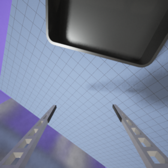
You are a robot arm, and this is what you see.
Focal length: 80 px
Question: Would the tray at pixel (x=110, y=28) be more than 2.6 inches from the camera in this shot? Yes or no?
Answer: Yes.

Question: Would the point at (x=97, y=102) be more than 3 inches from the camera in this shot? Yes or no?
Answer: Yes.

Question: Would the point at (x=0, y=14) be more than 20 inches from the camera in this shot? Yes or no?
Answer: Yes.

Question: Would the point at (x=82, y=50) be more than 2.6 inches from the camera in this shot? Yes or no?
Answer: Yes.

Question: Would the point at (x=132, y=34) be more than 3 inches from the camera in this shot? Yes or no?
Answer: Yes.

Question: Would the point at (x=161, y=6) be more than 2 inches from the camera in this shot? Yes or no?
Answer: Yes.

